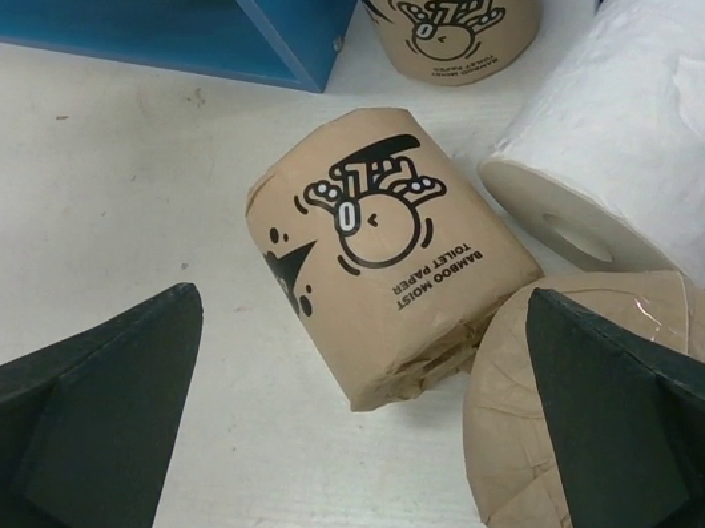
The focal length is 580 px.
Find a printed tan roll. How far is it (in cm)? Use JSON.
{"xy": [399, 262], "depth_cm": 23.6}
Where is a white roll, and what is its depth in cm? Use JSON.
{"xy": [637, 165], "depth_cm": 21.1}
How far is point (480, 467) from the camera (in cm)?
19.2
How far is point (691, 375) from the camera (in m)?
0.087
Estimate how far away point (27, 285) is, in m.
0.421
